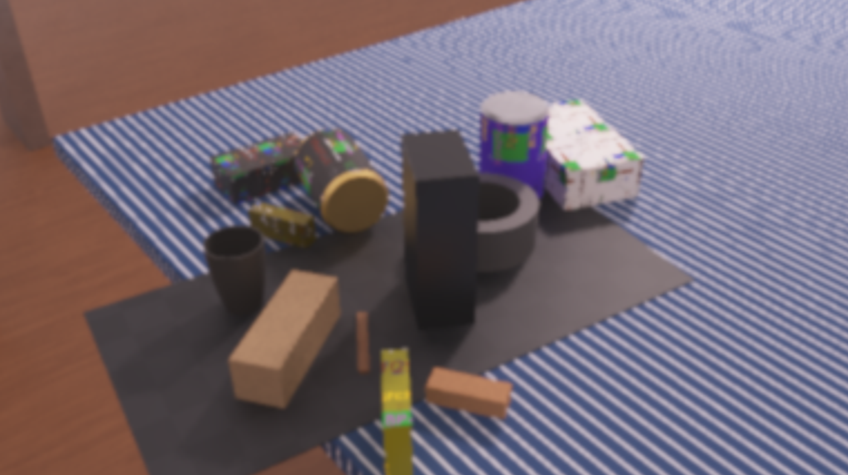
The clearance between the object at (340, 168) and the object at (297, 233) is 0.008 m.
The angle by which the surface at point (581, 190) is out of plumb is 0°.
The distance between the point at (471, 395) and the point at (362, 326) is 0.140 m.
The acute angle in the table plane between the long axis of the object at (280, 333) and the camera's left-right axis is 73°.
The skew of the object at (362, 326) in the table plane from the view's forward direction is 5°.
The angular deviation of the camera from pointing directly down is 55°.
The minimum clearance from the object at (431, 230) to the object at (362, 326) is 0.043 m.
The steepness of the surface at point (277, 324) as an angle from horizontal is 0°.
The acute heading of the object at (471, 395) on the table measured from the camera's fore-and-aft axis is 72°.
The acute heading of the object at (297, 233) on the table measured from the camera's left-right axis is 25°.
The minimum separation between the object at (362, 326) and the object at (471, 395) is 0.056 m.
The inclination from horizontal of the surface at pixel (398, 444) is 90°.
